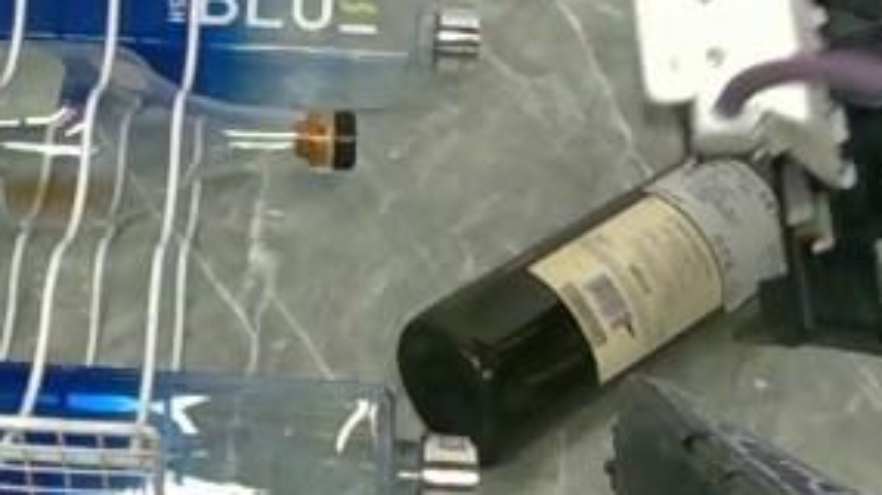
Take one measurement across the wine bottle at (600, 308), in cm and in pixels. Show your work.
Actual size ~ 6.4 cm
Endpoints: (554, 237), (636, 364)
Apparent size = sqrt((636 - 554)**2 + (364 - 237)**2) = 151 px
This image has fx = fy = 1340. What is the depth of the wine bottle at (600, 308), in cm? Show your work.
Distance = focal length * actual size / apparent size = 1340 * 6.4 / 151 = 56.8 cm
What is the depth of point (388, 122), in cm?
73.6
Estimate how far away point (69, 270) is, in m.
0.654
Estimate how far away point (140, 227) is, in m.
0.678
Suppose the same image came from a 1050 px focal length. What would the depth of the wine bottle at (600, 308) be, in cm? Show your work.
Distance = focal length * actual size / apparent size = 1050 * 6.4 / 151 = 44.5 cm
